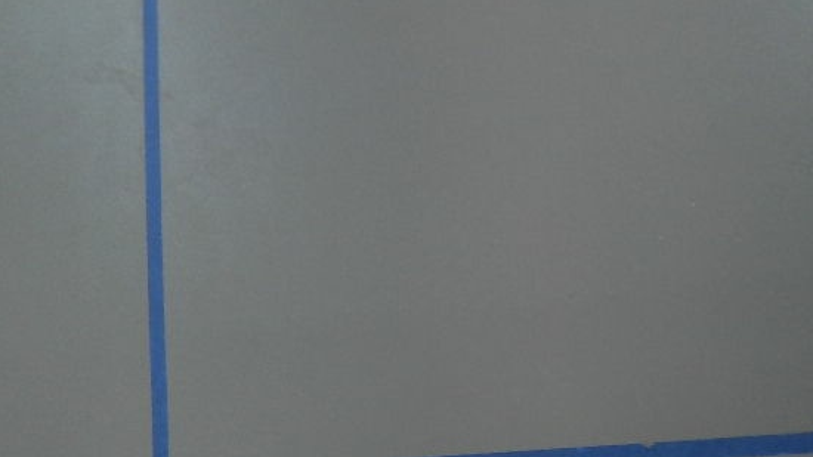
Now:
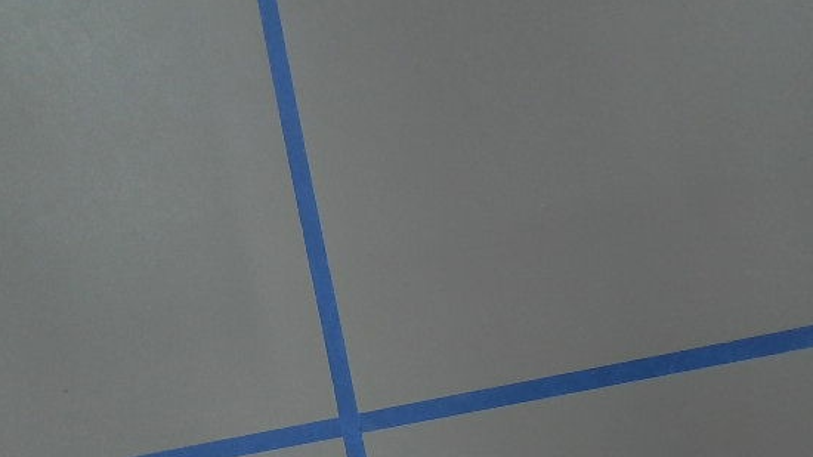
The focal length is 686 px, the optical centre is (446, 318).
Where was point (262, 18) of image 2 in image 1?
[145, 125]
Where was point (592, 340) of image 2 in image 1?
[373, 436]
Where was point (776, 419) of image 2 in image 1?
out of view
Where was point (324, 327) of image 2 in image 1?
[153, 393]
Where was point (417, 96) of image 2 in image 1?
[259, 204]
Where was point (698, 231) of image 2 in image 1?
[475, 350]
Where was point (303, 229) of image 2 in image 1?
[150, 306]
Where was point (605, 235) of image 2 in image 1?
[396, 344]
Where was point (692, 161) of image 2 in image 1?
[477, 288]
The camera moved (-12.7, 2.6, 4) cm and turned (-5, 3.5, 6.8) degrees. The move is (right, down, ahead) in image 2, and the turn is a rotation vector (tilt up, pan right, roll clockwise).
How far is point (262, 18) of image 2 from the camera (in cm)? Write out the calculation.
Match in image 1: (145, 125)
Lens distortion: small
Without the rotation = (145, 125) rotated by (5, -3.5, -6.8) degrees = (59, 94)
Parallax in x = 59 − 262 = -203 px
Pixels from centre = 59 − 446 = -387 px
Depth = (focal length × move right − pixels from centre × move ahead) / parallax = (686 × (-12.7) − (-387) × 4) / (-203) = (-8712.2 − (-1548)) / (-203) = -7164.2 / (-203) = 35.3 cm
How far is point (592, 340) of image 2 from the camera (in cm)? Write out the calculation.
Match in image 1: (373, 436)
Lens distortion: small
Without the rotation = (373, 436) rotated by (5, -3.5, -6.8) degrees = (342, 386)
Parallax in x = 342 − 592 = -250 px
Pixels from centre = 342 − 446 = -104 px
Depth = (focal length × move right − pixels from centre × move ahead) / parallax = (686 × (-12.7) − (-104) × 4) / (-250) = (-8712.2 − (-416)) / (-250) = -8296.2 / (-250) = 33.2 cm
